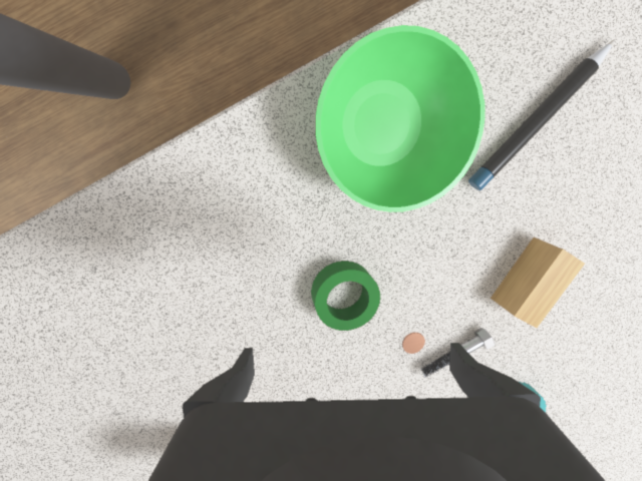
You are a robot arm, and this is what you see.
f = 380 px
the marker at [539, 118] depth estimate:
26.8 cm
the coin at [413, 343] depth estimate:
32.0 cm
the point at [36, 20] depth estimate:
86.3 cm
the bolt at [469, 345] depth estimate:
32.1 cm
